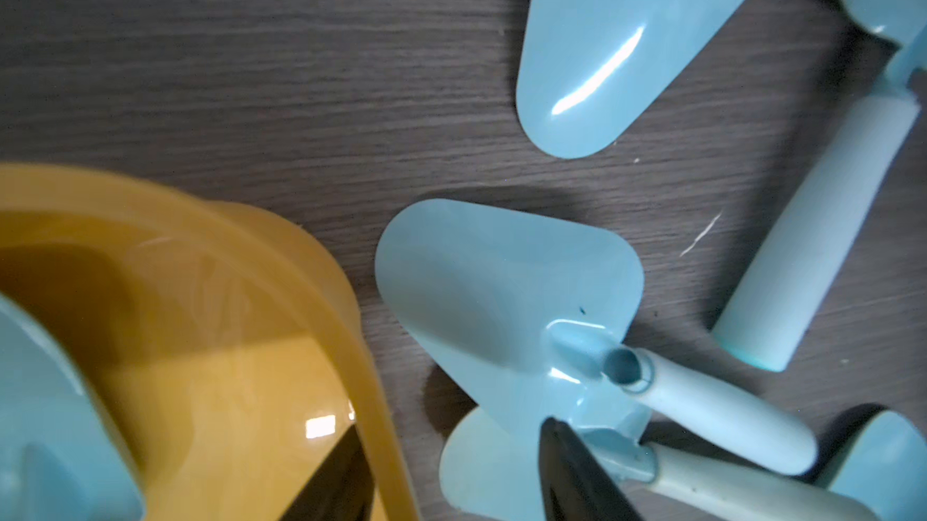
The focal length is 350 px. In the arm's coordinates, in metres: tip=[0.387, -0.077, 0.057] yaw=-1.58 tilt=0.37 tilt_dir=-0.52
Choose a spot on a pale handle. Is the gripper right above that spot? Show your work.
Pale handle: at (815, 520)
Spot straight below the gripper: (432, 373)
Error right in the picture ≈ 0.154 m
Error up in the picture ≈ -0.064 m
Picture right, in the arm's axes = (cos(yaw), sin(yaw)) = (cos(-1.58), sin(-1.58)) = (-0.009, -1.000)
Picture up, in the arm's axes = (-sin(yaw), cos(yaw)) = (1.000, -0.009)
Move = error right × picture right + error up × picture up = 0.154 × (-0.009, -1.000) + (-0.064) × (1.000, -0.009) = (-0.065, -0.153) m
Goal = tip + move = (0.387, -0.077) + (-0.065, -0.153) = (0.322, -0.230) m
Distance to move = √((-0.065)² + (-0.153)²) = 0.166 m
Lined up (within 0.02 m)? 0.166 ≥ 0.02, so no
